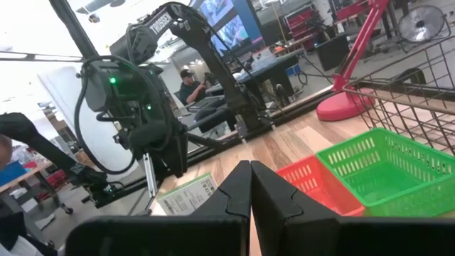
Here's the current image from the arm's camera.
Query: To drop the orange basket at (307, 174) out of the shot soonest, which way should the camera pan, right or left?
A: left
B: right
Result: A
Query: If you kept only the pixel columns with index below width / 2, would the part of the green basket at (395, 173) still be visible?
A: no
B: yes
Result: A
